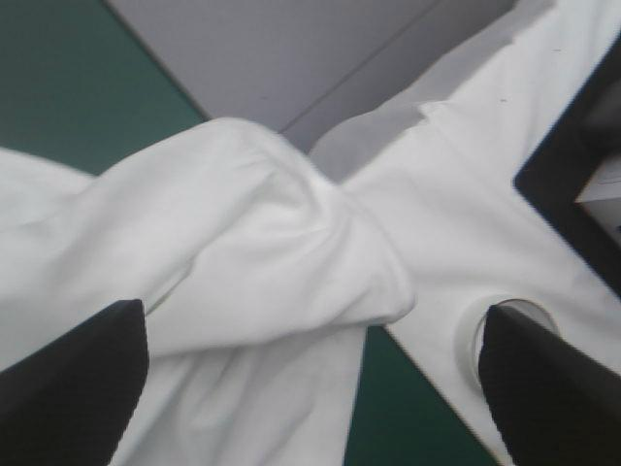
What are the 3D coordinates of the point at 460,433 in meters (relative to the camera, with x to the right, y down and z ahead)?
(0.090, 0.134, 0.290)

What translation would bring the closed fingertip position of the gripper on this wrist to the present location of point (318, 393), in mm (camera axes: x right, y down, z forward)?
(3, 69, 142)

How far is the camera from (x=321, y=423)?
0.865ft

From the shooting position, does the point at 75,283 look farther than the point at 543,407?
Yes

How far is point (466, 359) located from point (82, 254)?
223 millimetres

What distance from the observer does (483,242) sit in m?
0.31

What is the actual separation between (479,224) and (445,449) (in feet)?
0.45

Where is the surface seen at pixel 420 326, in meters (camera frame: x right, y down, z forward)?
(0.066, 0.070, 0.289)

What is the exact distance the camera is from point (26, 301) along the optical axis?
0.734 ft

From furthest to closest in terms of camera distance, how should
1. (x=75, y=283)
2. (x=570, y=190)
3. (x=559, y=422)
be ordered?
1. (x=570, y=190)
2. (x=75, y=283)
3. (x=559, y=422)

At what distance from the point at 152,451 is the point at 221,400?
1.54 inches

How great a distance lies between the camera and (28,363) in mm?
87

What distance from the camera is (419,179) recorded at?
0.30 metres

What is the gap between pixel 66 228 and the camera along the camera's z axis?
0.762 feet

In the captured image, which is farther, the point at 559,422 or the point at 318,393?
the point at 318,393

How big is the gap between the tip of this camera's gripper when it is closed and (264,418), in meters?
0.15

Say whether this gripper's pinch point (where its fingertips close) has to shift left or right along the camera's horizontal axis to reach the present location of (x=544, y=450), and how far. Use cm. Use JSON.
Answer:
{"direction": "right", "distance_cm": 4.4}

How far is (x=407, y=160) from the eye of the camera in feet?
0.99

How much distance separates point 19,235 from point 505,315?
21.5 cm

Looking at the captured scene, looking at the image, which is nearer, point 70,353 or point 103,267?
point 70,353

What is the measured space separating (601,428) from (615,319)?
306 mm

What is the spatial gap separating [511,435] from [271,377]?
0.17 meters

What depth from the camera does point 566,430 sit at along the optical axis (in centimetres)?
8.6

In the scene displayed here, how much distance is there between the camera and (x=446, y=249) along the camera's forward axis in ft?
0.98

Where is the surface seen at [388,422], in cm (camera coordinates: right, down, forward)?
(4.5, 12.3, 27.9)

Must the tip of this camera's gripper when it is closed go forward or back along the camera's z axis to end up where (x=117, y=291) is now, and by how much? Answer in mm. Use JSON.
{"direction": "forward", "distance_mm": 107}

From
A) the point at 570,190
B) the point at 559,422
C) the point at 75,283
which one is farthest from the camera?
the point at 570,190
